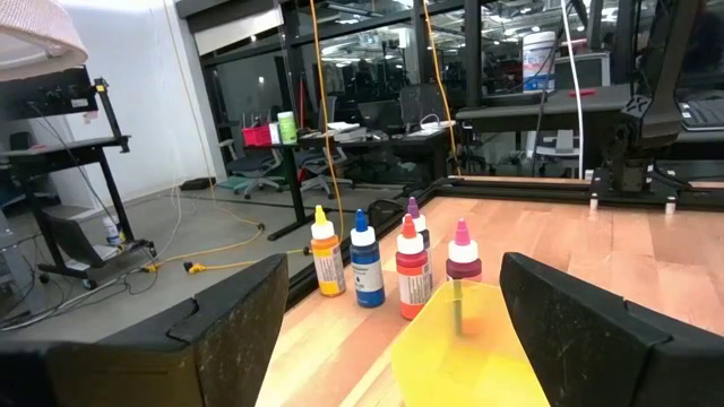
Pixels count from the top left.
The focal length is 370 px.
Straight-line distance, gripper fingertips to the yellow tray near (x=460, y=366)? A rough figure will do.
Roughly 28 cm.
Which way must you shift to be aligned with the small bottle cap near (x=322, y=227): left or right?
Left.
How far away along the pointing direction is the small bottle cap near (x=322, y=227) from the gripper fingertips? A rough figure will do.
Roughly 34 cm.
